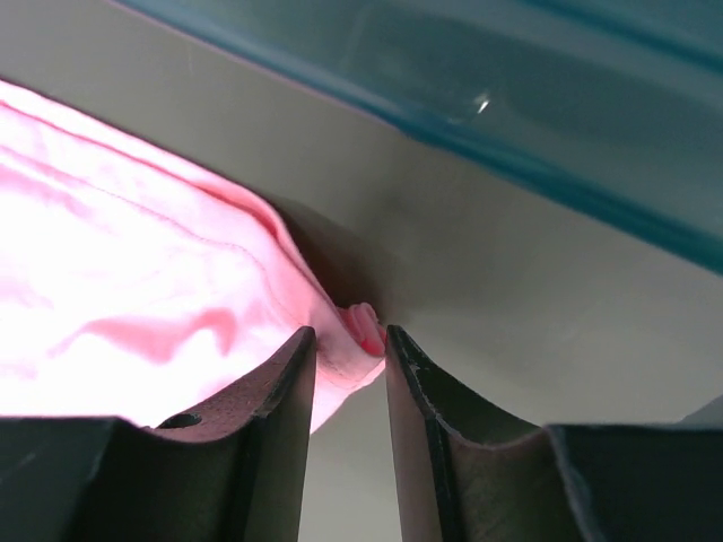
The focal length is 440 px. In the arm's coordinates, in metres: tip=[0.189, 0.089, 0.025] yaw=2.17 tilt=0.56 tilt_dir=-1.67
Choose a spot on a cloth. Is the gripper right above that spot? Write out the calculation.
Cloth: pixel (154, 281)
Going straight down, the gripper lands at: (359, 323)
Error right in the image ≈ -0.090 m
Error up in the image ≈ -0.003 m
Image right, in the arm's axes = (cos(yaw), sin(yaw)) = (cos(2.17), sin(2.17)) = (-0.564, 0.826)
Image up, in the arm's axes = (-sin(yaw), cos(yaw)) = (-0.826, -0.564)
Move = error right × image right + error up × image up = -0.090 × (-0.564, 0.826) + (-0.003) × (-0.826, -0.564) = (0.053, -0.073) m
Target = tip + move = (0.189, 0.089) + (0.053, -0.073) = (0.242, 0.016) m
Distance to move = √(0.053² + (-0.073)²) = 0.090 m
Lined up (within 0.02 m)? 0.090 ≥ 0.02, so no
